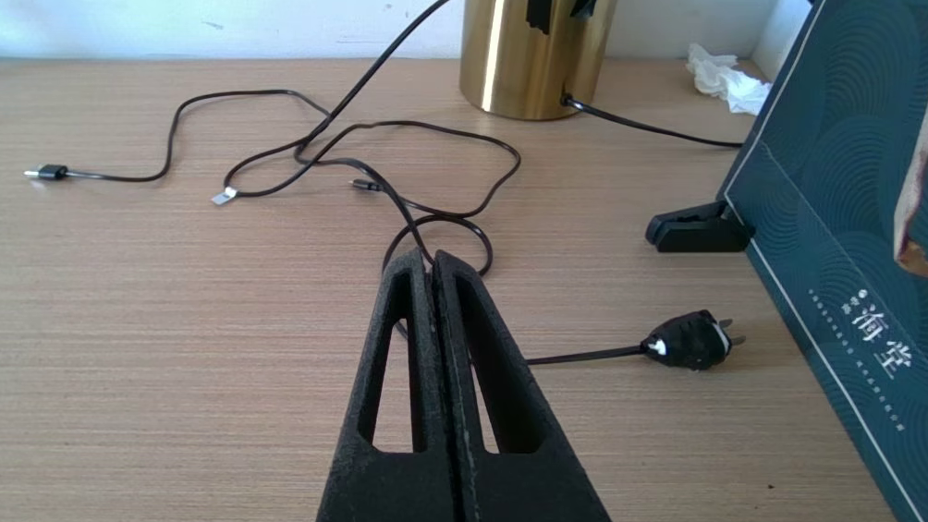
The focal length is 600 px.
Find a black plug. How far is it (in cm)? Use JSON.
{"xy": [690, 342], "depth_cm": 33.3}
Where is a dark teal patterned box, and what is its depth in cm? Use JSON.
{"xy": [875, 317], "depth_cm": 30.1}
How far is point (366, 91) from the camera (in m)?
0.54
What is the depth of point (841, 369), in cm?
32.1
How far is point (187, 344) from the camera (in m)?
0.35
